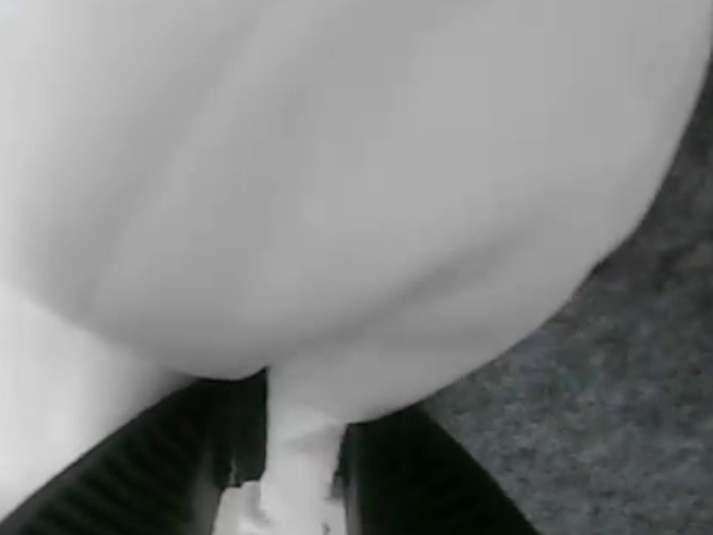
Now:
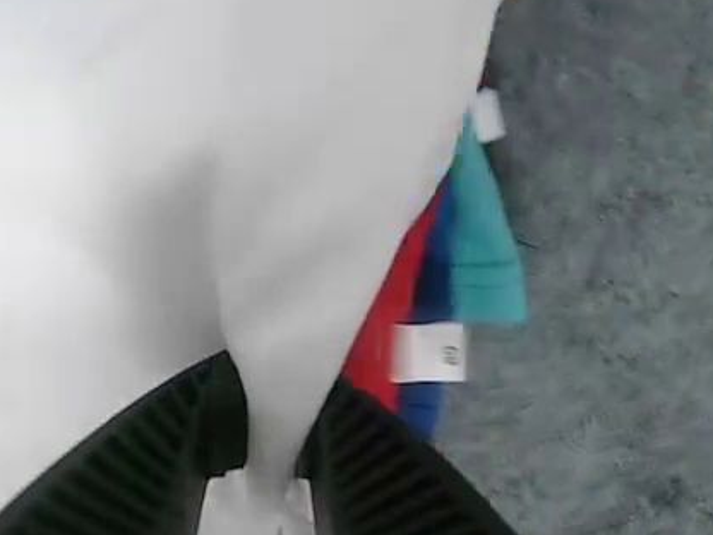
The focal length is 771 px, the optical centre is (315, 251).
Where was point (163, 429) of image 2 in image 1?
on the gripper
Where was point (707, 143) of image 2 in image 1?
out of view
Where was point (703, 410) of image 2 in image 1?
out of view
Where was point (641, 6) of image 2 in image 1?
out of view
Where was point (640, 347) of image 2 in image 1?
out of view
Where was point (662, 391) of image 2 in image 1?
out of view
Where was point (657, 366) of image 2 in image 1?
out of view
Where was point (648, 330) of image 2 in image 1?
out of view
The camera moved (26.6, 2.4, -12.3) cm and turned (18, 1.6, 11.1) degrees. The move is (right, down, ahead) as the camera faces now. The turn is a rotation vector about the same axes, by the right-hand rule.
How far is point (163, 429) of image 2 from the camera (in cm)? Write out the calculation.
In image 1: it moves with the camera, so can't triangulate
Estimated depth ≈ 11.0 cm
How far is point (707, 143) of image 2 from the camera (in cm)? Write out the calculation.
In image 1: out of view, so can't triangulate
Estimated depth ≈ 24.6 cm
